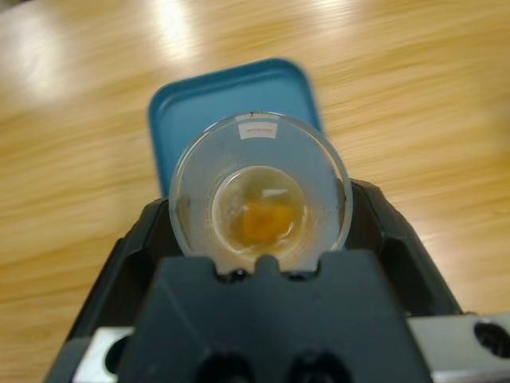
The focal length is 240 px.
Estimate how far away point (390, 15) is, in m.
0.244
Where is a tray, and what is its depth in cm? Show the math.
Position in the image: (232, 91)
Opposite edges: (153, 146), (308, 81)
Size in pixels = sqrt((308 - 153)^2 + (146 - 81)^2) = 168 px
Real size ≈ 17.2 cm
Depth = focal length * real size / size in pixels = 240 * 17.2 / 168 = 24.6 cm
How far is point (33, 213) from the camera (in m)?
0.258
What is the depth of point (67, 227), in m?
0.253
